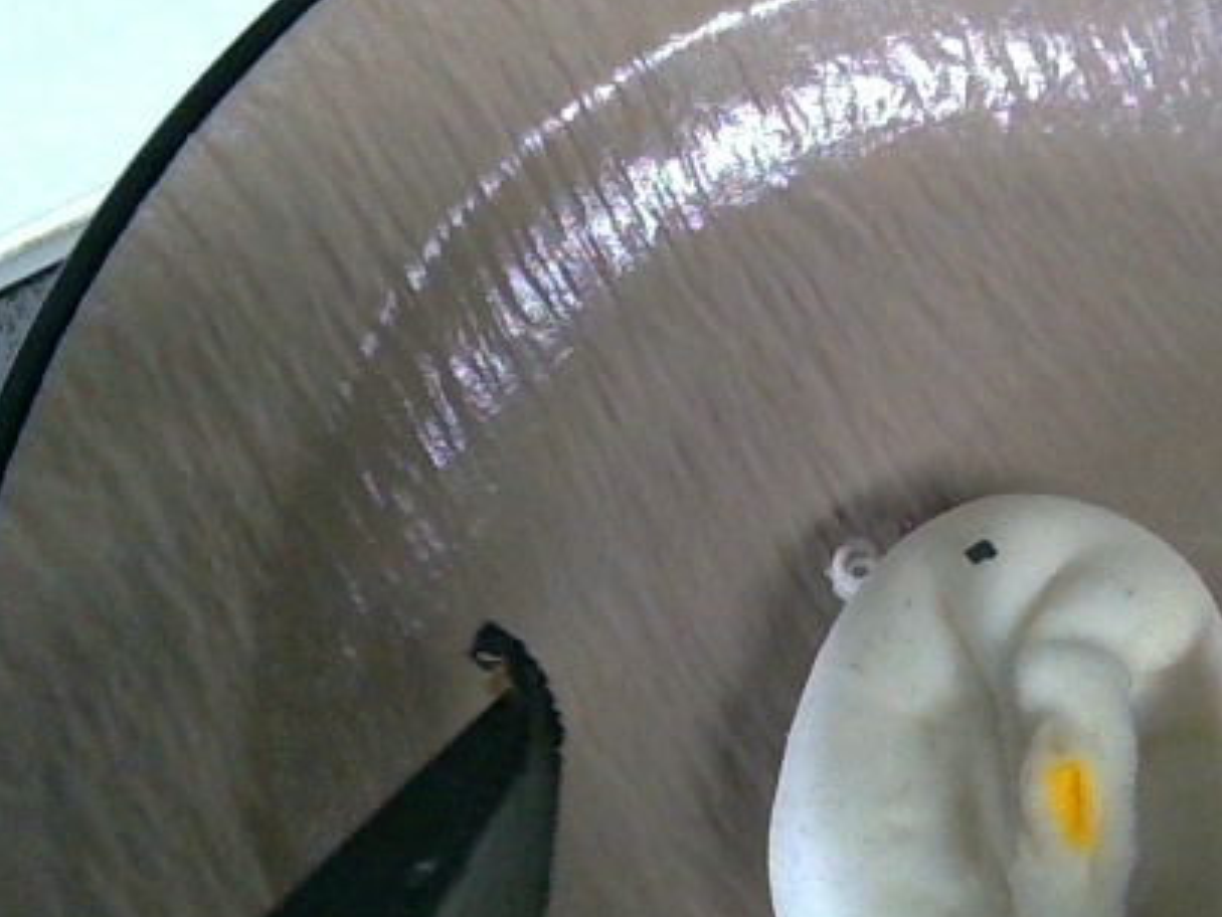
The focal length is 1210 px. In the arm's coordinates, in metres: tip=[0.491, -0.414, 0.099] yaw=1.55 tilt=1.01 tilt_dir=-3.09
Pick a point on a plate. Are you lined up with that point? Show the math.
Plate: at (734, 266)
Going straight down, the gripper lands at: (894, 735)
Offset right in the picture ≈ -0.017 m
Offset up in the picture ≈ 0.060 m
Picture right, in the arm's axes = (cos(yaw), sin(yaw)) = (cos(1.55), sin(1.55)) = (0.021, 1.000)
Picture up, in the arm's axes = (-sin(yaw), cos(yaw)) = (-1.000, 0.021)
Move = offset right × picture right + offset up × picture up = -0.017 × (0.021, 1.000) + 0.060 × (-1.000, 0.021) = (-0.060, -0.016) m
Target = tip + move = (0.491, -0.414) + (-0.060, -0.016) = (0.431, -0.430) m
Length of the move = √((-0.060)² + (-0.016)²) = 0.062 m
Lined up (within 0.02 m)? 0.062 ≥ 0.02, so no
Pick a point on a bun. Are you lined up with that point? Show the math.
Bun: at (1018, 824)
Going straight down, the gripper lands at: (894, 735)
Offset right in the picture ≈ 0.010 m
Offset up in the picture ≈ -0.008 m
Picture right, in the arm's axes = (cos(yaw), sin(yaw)) = (cos(1.55), sin(1.55)) = (0.021, 1.000)
Picture up, in the arm's axes = (-sin(yaw), cos(yaw)) = (-1.000, 0.021)
Move = offset right × picture right + offset up × picture up = 0.010 × (0.021, 1.000) + (-0.008) × (-1.000, 0.021) = (0.008, 0.010) m
Target = tip + move = (0.491, -0.414) + (0.008, 0.010) = (0.499, -0.404) m
Length of the move = √(0.008² + 0.010²) = 0.013 m
Lined up (within 0.02 m)? 0.013 < 0.02, so yes
